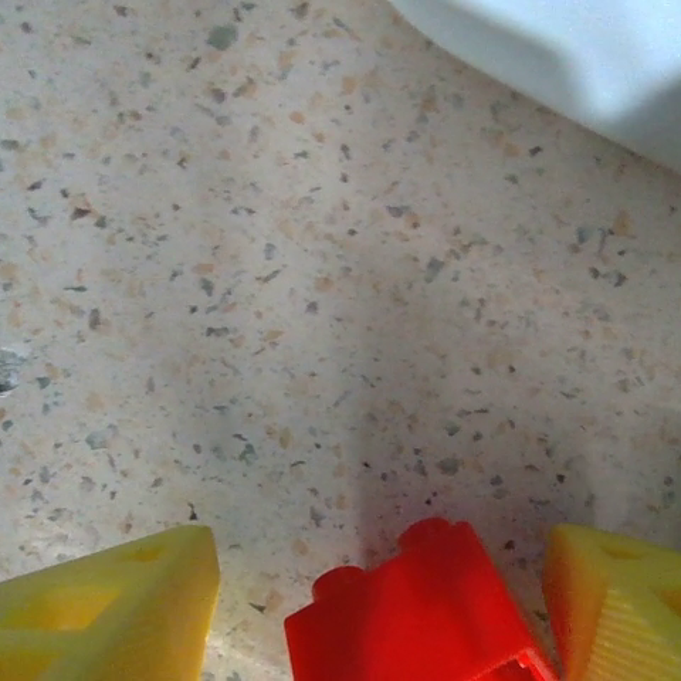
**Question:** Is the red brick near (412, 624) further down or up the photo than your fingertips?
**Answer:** The red brick near (412, 624) is further down in the photo.

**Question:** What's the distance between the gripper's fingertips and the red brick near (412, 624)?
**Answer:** Distance is 0.7 inches.

